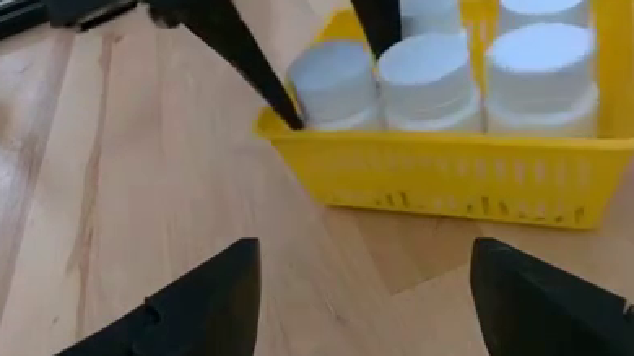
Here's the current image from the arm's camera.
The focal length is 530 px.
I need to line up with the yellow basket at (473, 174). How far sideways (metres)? Looks like 0.052 m right.
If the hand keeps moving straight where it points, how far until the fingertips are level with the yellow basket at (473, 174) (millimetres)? 97 mm along the approach axis.
